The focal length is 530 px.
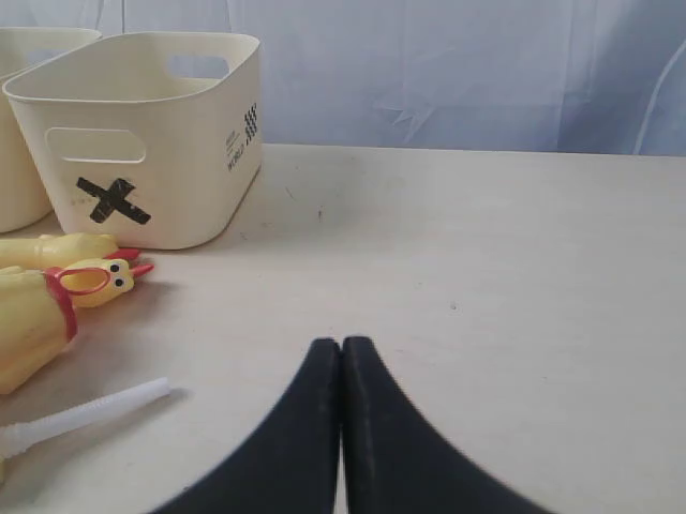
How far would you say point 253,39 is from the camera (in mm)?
573

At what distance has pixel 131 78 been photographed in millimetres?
600

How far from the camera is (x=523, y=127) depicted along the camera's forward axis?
77.1cm

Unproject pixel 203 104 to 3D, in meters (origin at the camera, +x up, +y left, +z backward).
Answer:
(0.104, 0.110, -0.424)

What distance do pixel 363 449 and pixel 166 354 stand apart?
0.33 m

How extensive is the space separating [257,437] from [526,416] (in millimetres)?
294

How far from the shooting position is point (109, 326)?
1.315 ft

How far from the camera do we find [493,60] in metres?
0.72

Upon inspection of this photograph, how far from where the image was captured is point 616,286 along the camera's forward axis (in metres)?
0.44

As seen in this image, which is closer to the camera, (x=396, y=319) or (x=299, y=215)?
(x=396, y=319)

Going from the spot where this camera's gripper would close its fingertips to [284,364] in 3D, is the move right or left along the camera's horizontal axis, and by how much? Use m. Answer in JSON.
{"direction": "left", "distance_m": 0.039}

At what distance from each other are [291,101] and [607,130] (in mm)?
459

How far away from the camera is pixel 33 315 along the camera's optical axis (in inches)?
12.91

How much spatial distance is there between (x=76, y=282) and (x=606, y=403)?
14.64 inches

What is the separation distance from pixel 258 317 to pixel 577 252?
0.952 feet

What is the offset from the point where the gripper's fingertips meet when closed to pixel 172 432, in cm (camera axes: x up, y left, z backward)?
(-8.8, 10.2, -20.1)

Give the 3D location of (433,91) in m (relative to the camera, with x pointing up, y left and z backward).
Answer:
(0.204, -0.132, -0.757)

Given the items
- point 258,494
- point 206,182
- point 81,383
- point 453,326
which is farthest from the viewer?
point 206,182

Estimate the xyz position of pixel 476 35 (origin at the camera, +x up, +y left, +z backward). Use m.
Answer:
(0.264, -0.180, -0.708)

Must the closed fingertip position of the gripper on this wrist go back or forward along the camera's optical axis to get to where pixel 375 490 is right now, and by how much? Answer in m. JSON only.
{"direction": "back", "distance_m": 0.058}

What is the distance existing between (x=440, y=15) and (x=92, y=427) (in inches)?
24.42

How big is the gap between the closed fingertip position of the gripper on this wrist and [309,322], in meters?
0.28

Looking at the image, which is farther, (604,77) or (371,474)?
(604,77)

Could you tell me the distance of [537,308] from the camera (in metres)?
0.41

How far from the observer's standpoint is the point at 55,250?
0.42 metres

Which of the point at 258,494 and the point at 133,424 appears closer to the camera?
the point at 258,494

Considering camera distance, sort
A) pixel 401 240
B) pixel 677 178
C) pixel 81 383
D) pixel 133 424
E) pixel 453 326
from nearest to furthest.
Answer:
pixel 133 424 → pixel 81 383 → pixel 453 326 → pixel 401 240 → pixel 677 178
